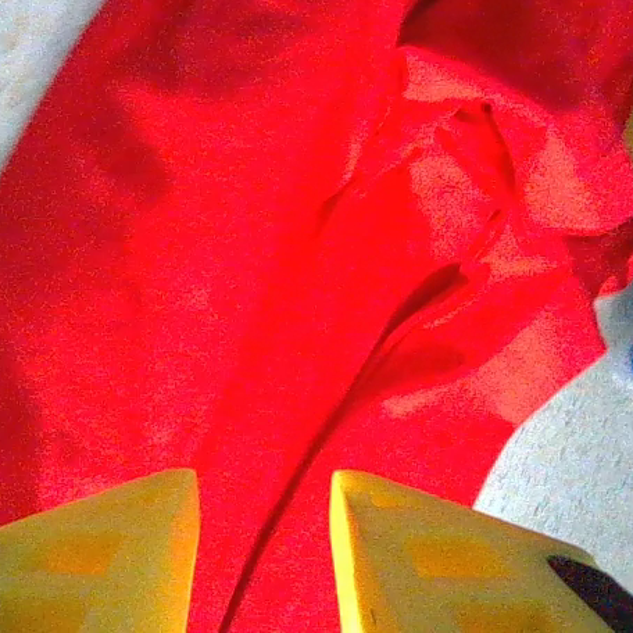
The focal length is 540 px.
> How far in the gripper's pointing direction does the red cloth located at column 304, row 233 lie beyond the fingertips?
Roughly 10.5 cm.
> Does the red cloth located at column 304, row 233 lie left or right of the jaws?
Right.
